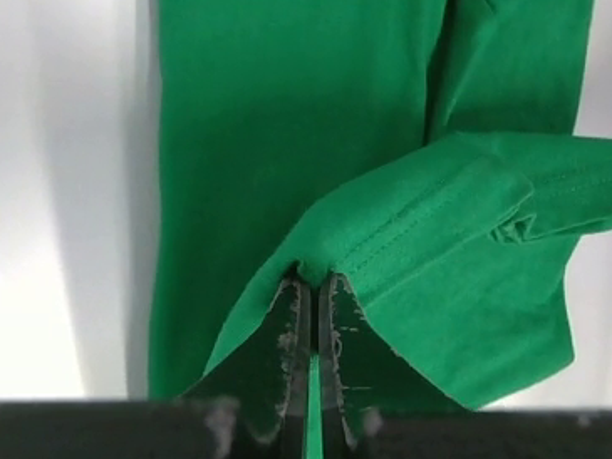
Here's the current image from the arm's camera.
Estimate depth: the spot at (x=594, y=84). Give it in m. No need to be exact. Its depth is about 0.32 metres.
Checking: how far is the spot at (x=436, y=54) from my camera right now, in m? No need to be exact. Somewhere near 0.24 metres.
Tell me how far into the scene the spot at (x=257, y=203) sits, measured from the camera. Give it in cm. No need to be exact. The camera is 21 centimetres from the spot at (x=257, y=203).
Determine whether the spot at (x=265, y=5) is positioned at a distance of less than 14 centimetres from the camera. no
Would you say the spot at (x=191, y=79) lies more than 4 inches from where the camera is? yes
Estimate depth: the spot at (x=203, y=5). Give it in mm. It's about 181 millimetres away.
